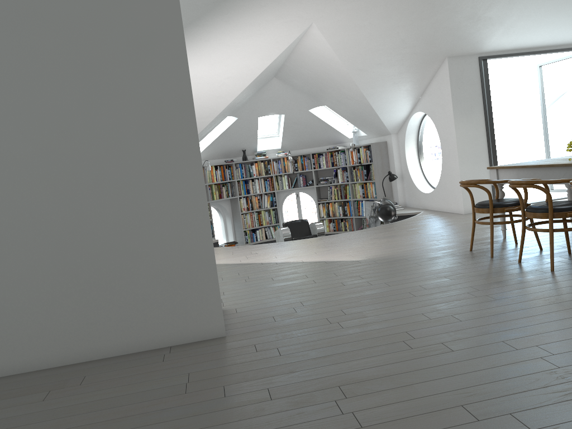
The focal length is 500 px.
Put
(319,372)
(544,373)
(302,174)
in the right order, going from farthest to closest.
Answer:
(302,174)
(319,372)
(544,373)

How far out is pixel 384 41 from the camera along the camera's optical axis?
6.95 meters

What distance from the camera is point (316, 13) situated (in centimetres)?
615

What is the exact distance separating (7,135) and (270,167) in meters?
8.64

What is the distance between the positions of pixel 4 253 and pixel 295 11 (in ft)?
14.4

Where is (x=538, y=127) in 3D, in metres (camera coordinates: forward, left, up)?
(10.45, -5.34, 1.53)

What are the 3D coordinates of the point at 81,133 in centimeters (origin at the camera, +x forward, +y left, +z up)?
(312, 129, 42)

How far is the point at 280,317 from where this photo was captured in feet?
11.8

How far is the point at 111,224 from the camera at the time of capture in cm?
317

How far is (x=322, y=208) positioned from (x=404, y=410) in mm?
9464

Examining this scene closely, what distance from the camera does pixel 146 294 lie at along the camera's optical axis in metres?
3.23

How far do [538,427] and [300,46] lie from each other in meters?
6.39

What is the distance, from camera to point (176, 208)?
324cm

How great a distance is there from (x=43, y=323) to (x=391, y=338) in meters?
2.16

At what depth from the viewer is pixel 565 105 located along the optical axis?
1017 inches

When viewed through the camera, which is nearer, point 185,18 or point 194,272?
point 194,272

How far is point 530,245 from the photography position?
4.92 m

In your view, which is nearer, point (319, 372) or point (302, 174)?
point (319, 372)

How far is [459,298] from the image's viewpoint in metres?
3.51

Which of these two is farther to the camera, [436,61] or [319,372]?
[436,61]

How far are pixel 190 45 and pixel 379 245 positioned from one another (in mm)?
3444

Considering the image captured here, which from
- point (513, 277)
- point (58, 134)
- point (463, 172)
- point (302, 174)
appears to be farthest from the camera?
point (302, 174)

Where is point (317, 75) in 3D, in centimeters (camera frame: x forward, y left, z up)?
(833, -52, 210)
